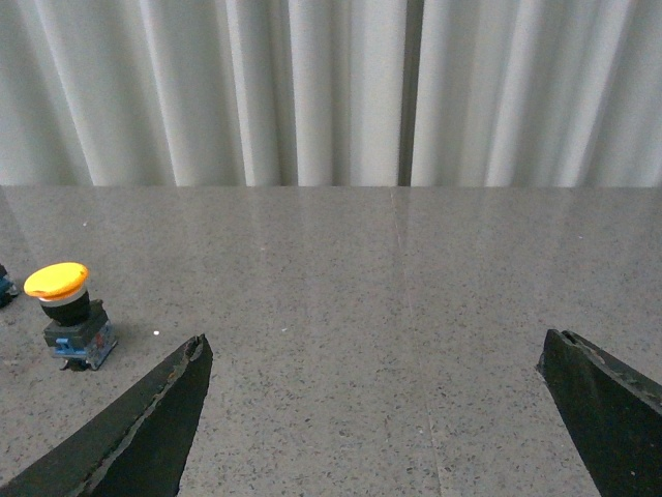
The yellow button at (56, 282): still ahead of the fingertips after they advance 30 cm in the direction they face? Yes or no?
no
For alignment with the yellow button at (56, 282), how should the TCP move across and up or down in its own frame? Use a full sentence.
The alignment correction needed for the yellow button at (56, 282) in the tool frame is 7.8 in to the left and 3.5 in down.
